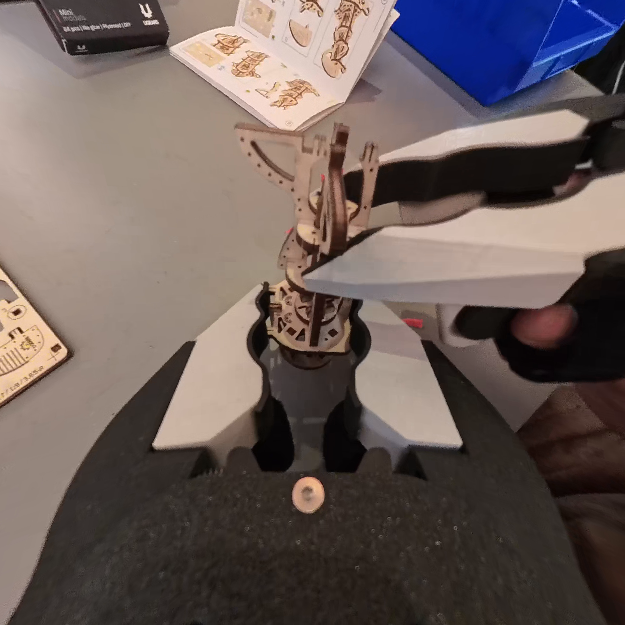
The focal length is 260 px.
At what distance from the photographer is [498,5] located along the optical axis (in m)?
0.257

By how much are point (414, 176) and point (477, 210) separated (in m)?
0.040

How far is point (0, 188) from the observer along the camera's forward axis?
0.617 feet

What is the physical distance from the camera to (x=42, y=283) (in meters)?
0.168

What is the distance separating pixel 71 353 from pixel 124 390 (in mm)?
40

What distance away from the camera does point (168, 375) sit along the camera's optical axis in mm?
80

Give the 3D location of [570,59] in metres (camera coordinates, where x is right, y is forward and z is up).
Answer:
(0.303, 0.308, 0.297)

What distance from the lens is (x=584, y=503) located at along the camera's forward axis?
16.3 cm

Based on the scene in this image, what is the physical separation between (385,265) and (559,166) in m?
0.078

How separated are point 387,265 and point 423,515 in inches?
2.14

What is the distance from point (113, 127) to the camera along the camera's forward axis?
22.4 centimetres

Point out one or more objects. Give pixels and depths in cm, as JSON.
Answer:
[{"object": "black box", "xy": [104, 23], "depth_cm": 23.1}, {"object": "grey table", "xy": [118, 202], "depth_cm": 19.8}, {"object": "wooden parts sheet", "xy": [23, 338], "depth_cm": 15.1}, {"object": "blue bin", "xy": [507, 44], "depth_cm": 26.7}, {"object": "open instruction booklet", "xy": [287, 57], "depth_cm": 28.7}]

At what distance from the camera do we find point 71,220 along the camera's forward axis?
18.7 centimetres

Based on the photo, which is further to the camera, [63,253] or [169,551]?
[63,253]

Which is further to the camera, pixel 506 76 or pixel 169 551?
pixel 506 76

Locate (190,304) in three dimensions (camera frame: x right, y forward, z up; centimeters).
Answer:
(-8.2, 17.7, 0.5)

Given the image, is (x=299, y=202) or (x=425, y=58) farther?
(x=425, y=58)

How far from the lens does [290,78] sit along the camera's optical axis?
27.2 cm
